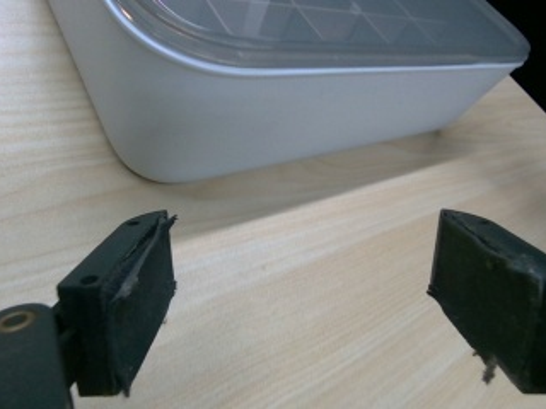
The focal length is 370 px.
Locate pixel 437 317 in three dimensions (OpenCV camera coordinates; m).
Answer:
(0.097, 0.067, 0.216)

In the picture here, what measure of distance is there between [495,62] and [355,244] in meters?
0.16

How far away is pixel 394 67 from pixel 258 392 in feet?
0.54

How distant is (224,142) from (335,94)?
5.8 cm

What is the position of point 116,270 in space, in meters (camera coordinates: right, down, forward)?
(-0.029, 0.012, 0.070)

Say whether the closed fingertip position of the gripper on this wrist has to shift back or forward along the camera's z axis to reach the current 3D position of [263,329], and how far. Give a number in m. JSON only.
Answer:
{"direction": "forward", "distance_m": 0.054}

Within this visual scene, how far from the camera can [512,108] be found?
0.47m

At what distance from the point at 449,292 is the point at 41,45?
9.17 inches

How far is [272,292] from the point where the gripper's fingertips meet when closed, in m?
0.08

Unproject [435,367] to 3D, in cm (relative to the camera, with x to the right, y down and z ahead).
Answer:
(8.7, 8.7, 19.6)

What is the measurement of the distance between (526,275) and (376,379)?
0.431 feet

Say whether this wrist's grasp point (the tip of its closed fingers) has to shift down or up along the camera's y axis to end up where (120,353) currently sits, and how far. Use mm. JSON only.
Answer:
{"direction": "down", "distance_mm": 20}

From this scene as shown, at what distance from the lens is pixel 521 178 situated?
369 mm

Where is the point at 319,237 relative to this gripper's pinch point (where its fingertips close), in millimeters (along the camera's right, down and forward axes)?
(17, 11, 98)

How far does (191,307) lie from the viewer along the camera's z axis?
0.523ft

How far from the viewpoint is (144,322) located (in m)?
0.08

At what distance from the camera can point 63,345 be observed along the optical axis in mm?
62

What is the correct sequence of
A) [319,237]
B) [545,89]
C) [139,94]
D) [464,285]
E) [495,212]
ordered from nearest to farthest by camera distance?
1. [464,285]
2. [139,94]
3. [319,237]
4. [495,212]
5. [545,89]

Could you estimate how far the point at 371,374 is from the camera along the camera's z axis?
178 millimetres

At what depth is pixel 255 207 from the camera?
204 millimetres

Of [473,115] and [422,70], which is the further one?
[473,115]

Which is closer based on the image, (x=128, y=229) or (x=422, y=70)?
(x=128, y=229)

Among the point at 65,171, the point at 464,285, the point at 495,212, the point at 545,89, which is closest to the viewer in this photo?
the point at 464,285

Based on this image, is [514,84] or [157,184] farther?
[514,84]

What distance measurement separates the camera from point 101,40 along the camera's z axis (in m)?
0.14

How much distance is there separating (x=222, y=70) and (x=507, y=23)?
0.28 m

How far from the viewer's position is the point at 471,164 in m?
0.34
